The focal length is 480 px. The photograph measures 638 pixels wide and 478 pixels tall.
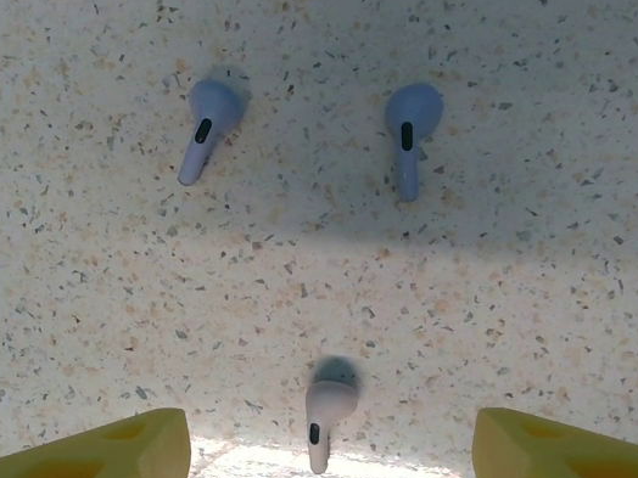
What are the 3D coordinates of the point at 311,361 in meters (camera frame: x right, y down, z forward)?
(-0.003, 0.041, 0.156)

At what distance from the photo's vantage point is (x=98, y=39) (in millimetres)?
157

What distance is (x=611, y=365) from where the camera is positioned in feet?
0.47

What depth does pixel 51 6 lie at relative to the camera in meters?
0.16

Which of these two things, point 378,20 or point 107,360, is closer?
point 378,20

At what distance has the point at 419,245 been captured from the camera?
0.488 feet

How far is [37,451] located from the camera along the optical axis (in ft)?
0.23

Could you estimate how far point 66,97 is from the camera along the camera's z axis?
6.28 inches

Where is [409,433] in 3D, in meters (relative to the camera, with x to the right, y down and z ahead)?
(0.030, 0.064, 0.154)

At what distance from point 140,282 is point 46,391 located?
2.19 inches

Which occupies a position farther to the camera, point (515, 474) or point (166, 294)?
point (166, 294)

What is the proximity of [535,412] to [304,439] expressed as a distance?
7.5 cm

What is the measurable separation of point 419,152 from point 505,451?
0.306ft

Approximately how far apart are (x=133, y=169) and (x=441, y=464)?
0.462ft

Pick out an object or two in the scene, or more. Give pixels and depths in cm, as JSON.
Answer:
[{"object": "tiny pale-pink earbud", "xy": [326, 416], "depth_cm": 14.7}]

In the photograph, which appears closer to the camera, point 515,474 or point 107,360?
point 515,474

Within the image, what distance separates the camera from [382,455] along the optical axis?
15.6cm

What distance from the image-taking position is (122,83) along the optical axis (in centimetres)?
15.7
